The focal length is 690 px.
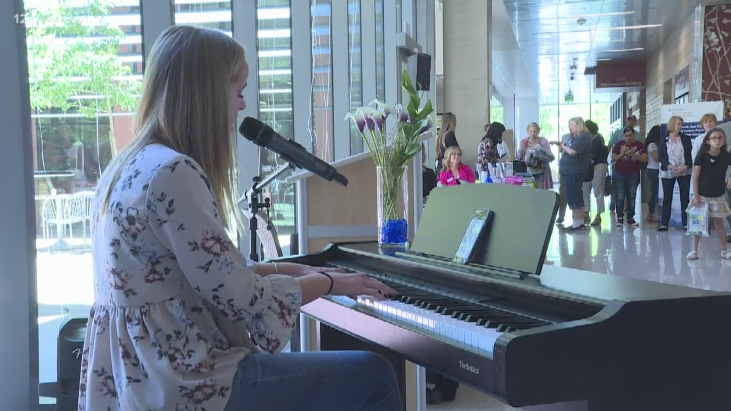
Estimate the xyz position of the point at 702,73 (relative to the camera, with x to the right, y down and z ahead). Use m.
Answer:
(5.20, -2.04, 10.62)

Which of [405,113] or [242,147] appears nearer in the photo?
[405,113]

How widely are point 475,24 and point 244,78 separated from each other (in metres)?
10.6

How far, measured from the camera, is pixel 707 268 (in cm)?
650

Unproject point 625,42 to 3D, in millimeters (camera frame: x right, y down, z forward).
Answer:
(5943, -3732, 15742)

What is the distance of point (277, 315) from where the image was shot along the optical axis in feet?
5.08

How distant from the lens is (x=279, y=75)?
5.35 meters

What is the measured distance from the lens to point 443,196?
2160mm

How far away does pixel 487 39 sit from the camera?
11.5m

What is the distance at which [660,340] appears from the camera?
143 cm

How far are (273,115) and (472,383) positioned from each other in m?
4.05

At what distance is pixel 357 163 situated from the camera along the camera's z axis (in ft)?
9.54

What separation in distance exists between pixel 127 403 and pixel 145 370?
0.26 ft

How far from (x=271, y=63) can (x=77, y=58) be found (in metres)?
2.07

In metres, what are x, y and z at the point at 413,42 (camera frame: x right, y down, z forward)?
(0.27, -0.94, 3.96)

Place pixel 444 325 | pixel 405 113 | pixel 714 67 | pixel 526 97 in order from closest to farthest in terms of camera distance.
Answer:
pixel 444 325, pixel 405 113, pixel 714 67, pixel 526 97

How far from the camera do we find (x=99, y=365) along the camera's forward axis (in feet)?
4.79

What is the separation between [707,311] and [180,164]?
1.14m

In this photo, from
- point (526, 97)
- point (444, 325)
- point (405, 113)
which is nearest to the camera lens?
point (444, 325)

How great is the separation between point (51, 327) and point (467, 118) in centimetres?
907

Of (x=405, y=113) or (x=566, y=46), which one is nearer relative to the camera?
(x=405, y=113)

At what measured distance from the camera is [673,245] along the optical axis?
832 cm

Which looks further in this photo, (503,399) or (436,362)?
(436,362)
